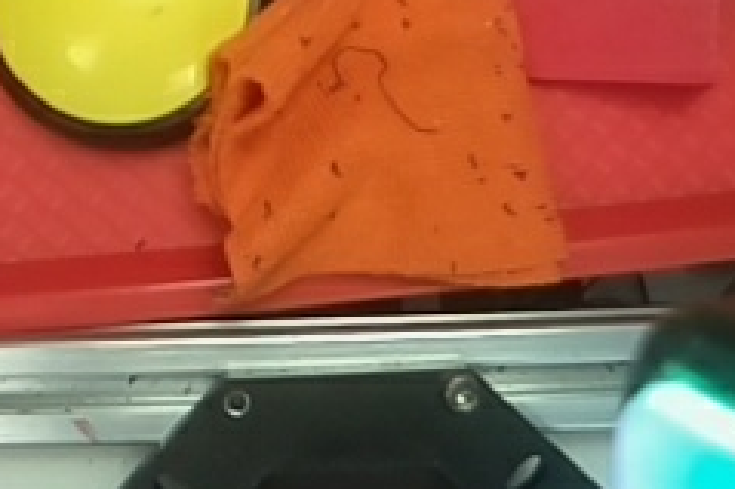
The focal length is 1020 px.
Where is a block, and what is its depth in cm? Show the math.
Location: (619, 32)
Edges: (520, 30), (716, 35)
Apparent size = √((716 - 520)² + (35 - 30)²) = 196 px
True size ≈ 5.4 cm
Distance from the camera = focal length × true size / apparent size = 1020 × 5.4 / 196 = 28.1 cm
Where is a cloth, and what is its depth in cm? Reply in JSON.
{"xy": [379, 121], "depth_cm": 26.9}
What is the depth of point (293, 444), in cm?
26.4
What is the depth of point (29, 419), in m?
0.282
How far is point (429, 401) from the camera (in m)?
0.265
